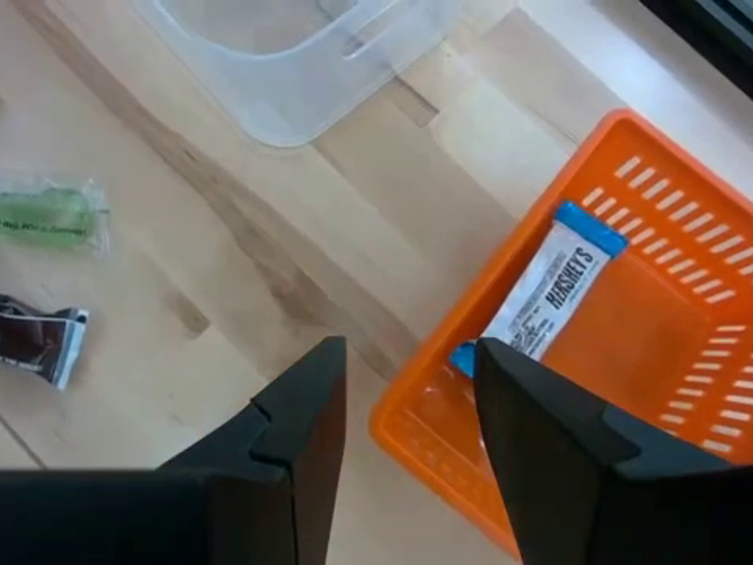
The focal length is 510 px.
The arm's lateral step to align the jaws with the orange basket near [700, 338] is 133 mm right.
Ignoring sideways offset, the orange basket near [700, 338] is ahead of the fingertips along the tool axis by 107 mm.
